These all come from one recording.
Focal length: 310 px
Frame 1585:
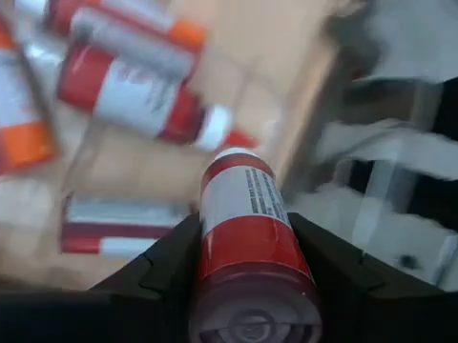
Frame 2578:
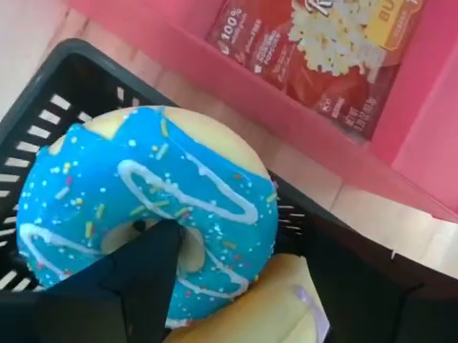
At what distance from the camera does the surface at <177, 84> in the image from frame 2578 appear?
6.4 inches.
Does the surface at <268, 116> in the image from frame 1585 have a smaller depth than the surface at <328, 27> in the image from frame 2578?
No.
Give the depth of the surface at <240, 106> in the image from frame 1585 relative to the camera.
9.1 inches.
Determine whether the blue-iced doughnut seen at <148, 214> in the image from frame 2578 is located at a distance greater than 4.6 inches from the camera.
No.
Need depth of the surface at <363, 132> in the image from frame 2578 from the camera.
6.8 inches.
